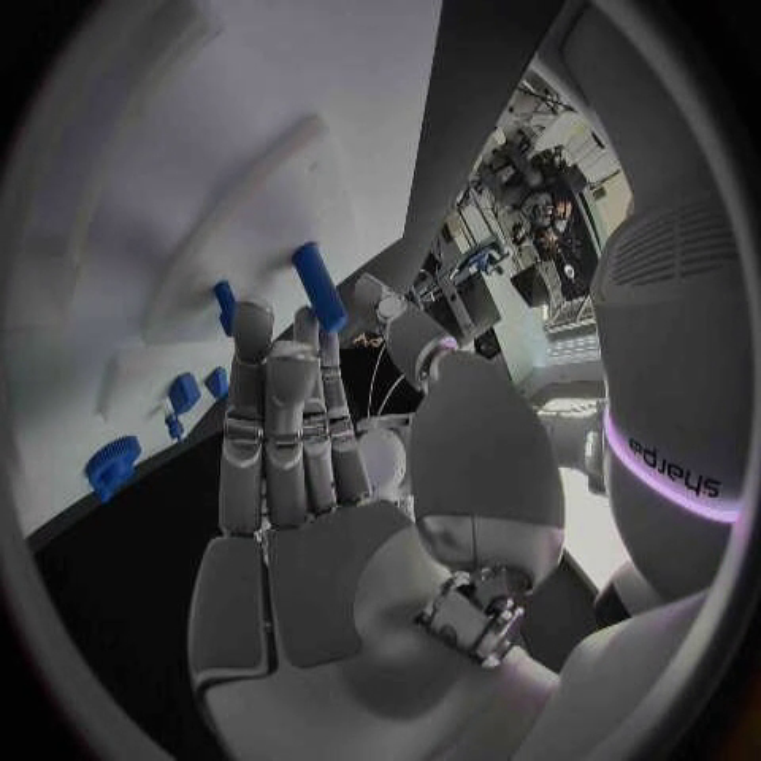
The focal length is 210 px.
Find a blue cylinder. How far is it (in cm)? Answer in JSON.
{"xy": [328, 308], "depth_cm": 10.8}
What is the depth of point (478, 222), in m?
2.482
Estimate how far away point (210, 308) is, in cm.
9.3
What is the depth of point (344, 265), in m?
0.183
